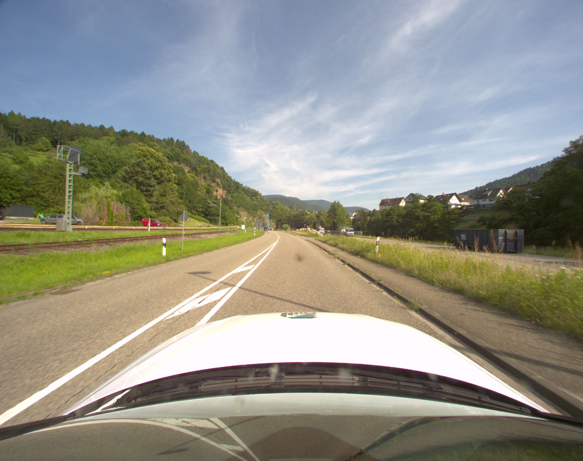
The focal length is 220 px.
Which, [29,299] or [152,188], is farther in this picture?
[152,188]

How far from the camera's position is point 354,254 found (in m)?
12.8

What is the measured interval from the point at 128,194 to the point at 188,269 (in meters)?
41.8

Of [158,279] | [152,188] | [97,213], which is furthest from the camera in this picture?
[152,188]

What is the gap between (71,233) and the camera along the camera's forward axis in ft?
49.9

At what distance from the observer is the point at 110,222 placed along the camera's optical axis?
3332 centimetres

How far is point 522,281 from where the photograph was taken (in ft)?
14.1

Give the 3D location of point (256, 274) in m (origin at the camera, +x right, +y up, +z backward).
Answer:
(-1.39, -1.59, -7.78)

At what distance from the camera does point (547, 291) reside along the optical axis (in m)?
3.91

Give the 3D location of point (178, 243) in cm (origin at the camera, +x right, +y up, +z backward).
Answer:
(-962, -112, -1788)

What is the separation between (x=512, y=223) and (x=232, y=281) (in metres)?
88.4

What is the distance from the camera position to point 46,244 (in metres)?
11.0

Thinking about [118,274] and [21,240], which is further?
[21,240]

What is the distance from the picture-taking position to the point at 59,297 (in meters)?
5.22

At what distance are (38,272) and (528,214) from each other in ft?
307

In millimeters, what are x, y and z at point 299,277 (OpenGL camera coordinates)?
(121, -1575, -7267)

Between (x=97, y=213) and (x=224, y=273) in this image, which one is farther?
(x=97, y=213)

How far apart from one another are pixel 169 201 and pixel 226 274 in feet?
259

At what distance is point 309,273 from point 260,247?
12795mm

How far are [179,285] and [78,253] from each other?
7215 millimetres

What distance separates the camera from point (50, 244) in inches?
439

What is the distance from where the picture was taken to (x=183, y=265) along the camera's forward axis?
978 centimetres

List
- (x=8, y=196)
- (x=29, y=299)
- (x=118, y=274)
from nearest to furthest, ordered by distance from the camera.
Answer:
(x=29, y=299) → (x=118, y=274) → (x=8, y=196)
